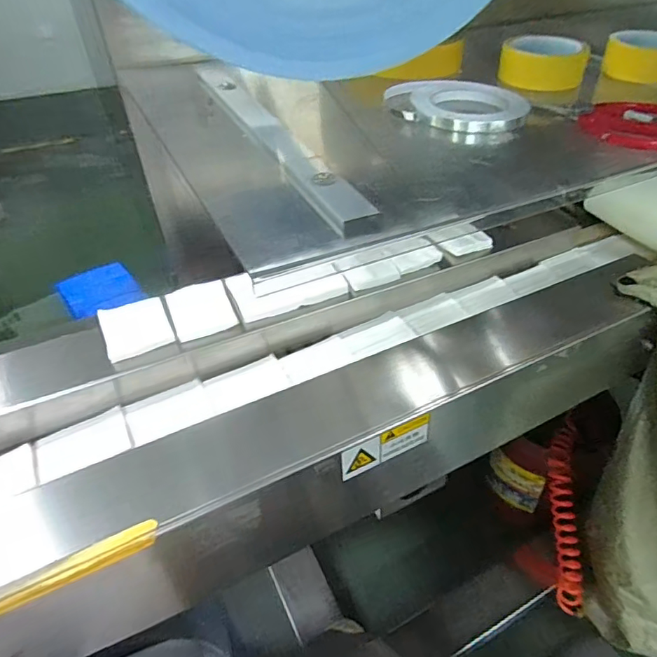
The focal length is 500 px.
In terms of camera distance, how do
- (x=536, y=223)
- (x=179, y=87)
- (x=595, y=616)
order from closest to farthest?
(x=179, y=87) → (x=536, y=223) → (x=595, y=616)

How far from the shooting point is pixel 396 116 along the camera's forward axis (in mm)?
510

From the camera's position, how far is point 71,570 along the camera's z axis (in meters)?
0.405

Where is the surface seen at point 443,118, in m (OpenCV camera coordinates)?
(0.115, -0.207, 0.488)

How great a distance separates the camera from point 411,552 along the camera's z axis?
4.206 feet

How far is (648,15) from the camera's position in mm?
700

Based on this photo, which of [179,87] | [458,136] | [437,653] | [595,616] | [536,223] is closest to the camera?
[458,136]

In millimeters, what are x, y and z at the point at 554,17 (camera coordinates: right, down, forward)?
(385, -529, 829)

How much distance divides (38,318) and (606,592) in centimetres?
218.2

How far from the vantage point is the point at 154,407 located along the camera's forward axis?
0.587 metres

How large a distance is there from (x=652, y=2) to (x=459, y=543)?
118.6cm

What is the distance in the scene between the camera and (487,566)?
1.240m

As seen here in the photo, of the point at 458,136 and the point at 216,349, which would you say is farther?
the point at 216,349

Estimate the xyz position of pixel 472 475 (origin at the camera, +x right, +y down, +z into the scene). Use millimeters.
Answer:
(385, 391, 1301)

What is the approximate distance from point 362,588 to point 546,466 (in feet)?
1.812

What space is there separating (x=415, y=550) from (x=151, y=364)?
0.965 metres

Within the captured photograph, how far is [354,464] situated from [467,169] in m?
0.322

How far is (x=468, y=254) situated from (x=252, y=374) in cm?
35.5

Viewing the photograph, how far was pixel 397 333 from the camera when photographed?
0.666 metres

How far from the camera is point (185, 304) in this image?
637mm

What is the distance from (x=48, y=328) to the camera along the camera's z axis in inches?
83.97

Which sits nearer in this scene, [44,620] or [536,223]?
[44,620]

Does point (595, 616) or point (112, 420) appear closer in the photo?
point (112, 420)
